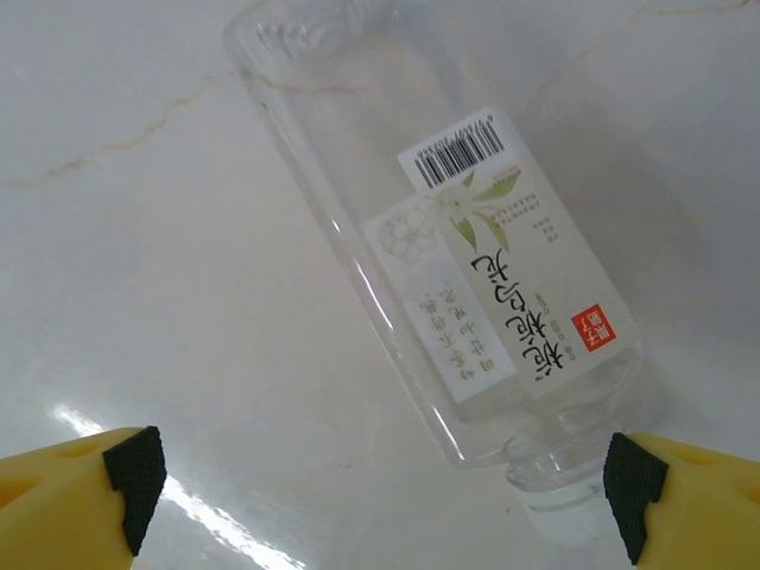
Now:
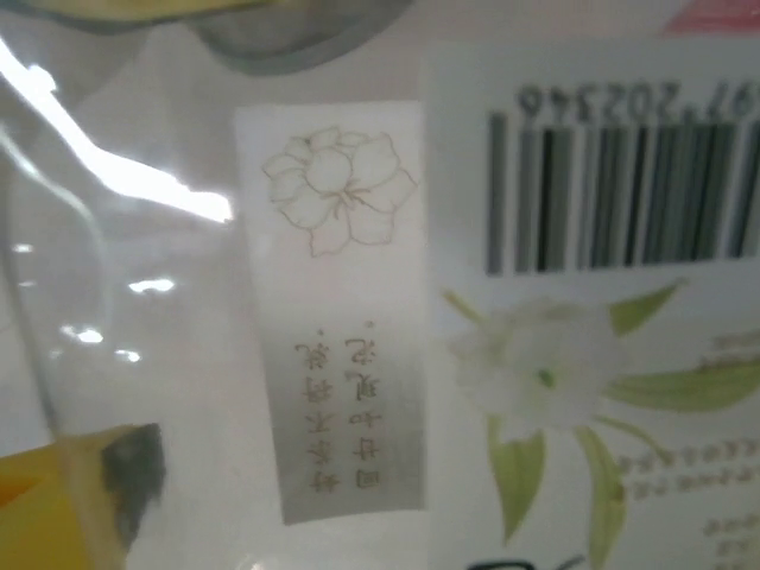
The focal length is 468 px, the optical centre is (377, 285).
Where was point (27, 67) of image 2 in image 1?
out of view
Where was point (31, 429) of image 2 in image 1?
out of view
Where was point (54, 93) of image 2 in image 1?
out of view
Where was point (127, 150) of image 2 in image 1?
out of view
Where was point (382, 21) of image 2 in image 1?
out of view
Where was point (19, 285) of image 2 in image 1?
out of view
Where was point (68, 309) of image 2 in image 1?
out of view
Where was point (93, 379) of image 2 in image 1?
out of view
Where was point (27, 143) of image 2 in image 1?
out of view
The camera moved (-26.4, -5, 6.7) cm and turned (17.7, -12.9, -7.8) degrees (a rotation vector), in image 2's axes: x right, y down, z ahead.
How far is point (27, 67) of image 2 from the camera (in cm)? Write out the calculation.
Same point in image 1: out of view, so can't triangulate
Depth by eye: about 47.6 cm
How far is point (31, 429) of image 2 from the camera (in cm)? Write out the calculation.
Same point in image 1: out of view, so can't triangulate
Depth by eye: about 31.5 cm
